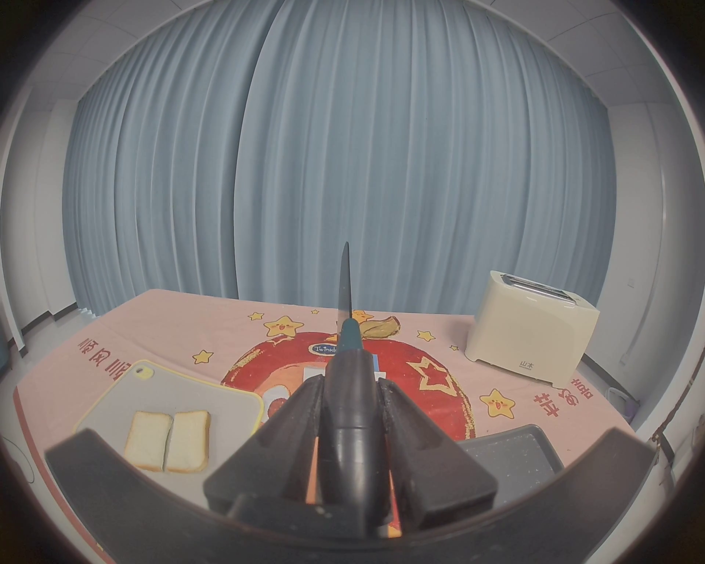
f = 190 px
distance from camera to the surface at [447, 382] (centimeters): 27
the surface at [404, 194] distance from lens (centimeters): 83
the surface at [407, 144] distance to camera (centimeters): 75
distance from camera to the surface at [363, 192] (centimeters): 84
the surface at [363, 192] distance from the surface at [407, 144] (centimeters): 32
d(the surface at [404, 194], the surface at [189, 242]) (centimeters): 121
